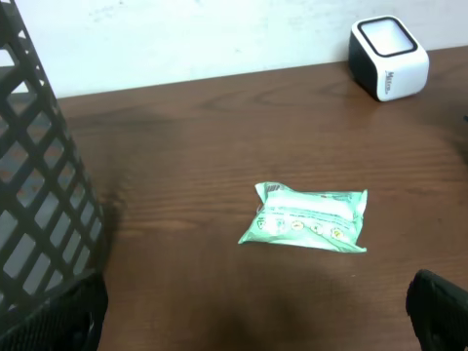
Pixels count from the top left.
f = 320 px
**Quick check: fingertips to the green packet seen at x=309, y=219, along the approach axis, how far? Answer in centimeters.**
19.7 centimeters

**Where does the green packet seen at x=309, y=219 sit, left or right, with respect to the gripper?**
right

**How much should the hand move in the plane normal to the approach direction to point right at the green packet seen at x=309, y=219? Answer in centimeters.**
right: 5.5 centimeters, then down: 10.8 centimeters

